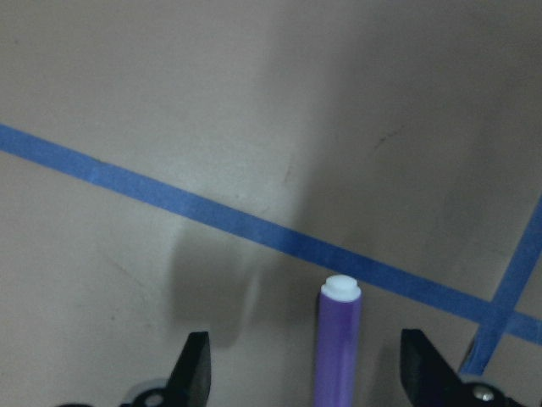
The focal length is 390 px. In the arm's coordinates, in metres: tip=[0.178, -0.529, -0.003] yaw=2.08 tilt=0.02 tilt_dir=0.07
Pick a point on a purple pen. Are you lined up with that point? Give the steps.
Purple pen: pixel (338, 348)
Where the gripper would land: (303, 339)
Gap right in the image ≈ 0.013 m
Gap up in the image ≈ -0.001 m
Image right, in the arm's axes = (cos(yaw), sin(yaw)) = (cos(2.08), sin(2.08)) = (-0.487, 0.873)
Image up, in the arm's axes = (-sin(yaw), cos(yaw)) = (-0.873, -0.487)
Move = gap right × image right + gap up × image up = 0.013 × (-0.487, 0.873) + (-0.001) × (-0.873, -0.487) = (-0.005, 0.012) m
Target = tip + move = (0.178, -0.529) + (-0.005, 0.012) = (0.173, -0.517) m
Distance to move = √((-0.005)² + 0.012²) = 0.013 m
Lined up (within 0.02 m)? 0.013 < 0.02, so yes
